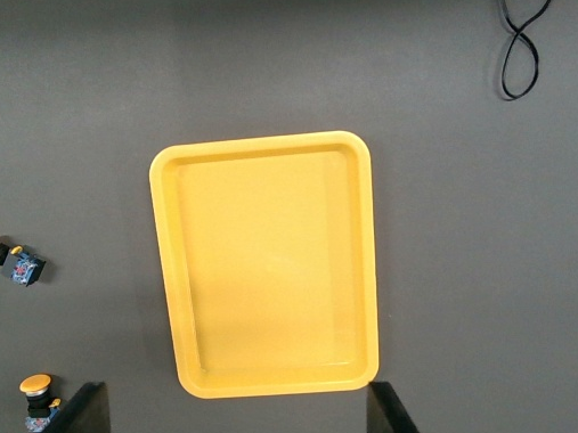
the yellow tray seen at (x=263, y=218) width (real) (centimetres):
27
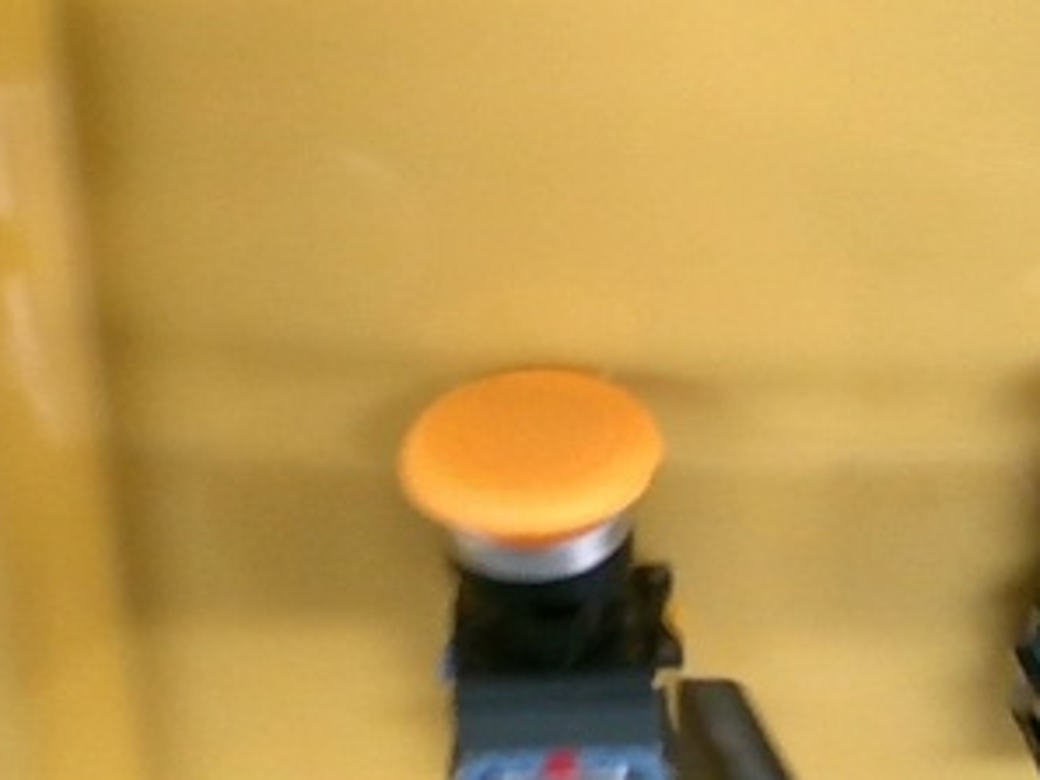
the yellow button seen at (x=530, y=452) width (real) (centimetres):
4
